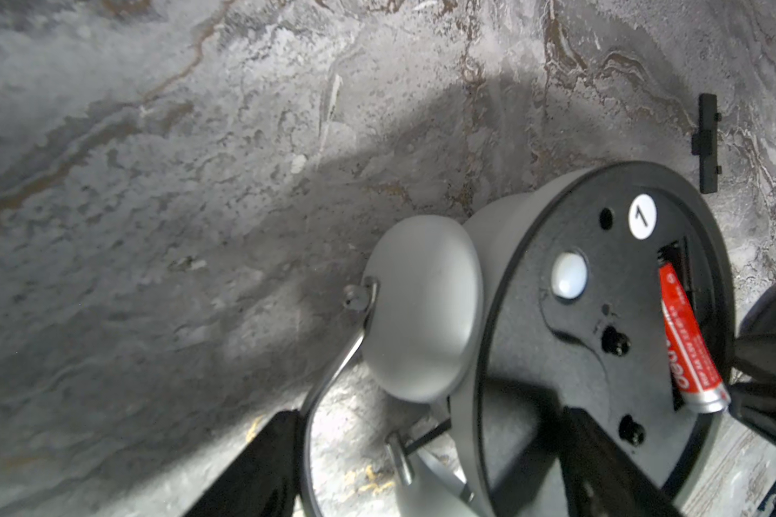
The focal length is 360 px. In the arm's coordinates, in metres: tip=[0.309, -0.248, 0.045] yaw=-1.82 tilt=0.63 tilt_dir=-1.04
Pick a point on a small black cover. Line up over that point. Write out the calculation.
Small black cover: pixel (708, 142)
Where the gripper would land: (435, 434)
Gap right in the picture ≈ 0.196 m
Gap up in the picture ≈ 0.091 m
Picture right, in the arm's axes = (cos(yaw), sin(yaw)) = (cos(-1.82), sin(-1.82)) = (-0.247, -0.969)
Picture up, in the arm's axes = (-sin(yaw), cos(yaw)) = (0.969, -0.247)
Move = gap right * picture right + gap up * picture up = 0.196 * (-0.247, -0.969) + 0.091 * (0.969, -0.247) = (0.040, -0.212) m
New position = tip + move = (0.309, -0.248) + (0.040, -0.212) = (0.349, -0.460) m
Length of the move = sqrt(0.040^2 + (-0.212)^2) = 0.216 m
Lined up to begin with (within 0.02 m)? 0.216 >= 0.02, so no
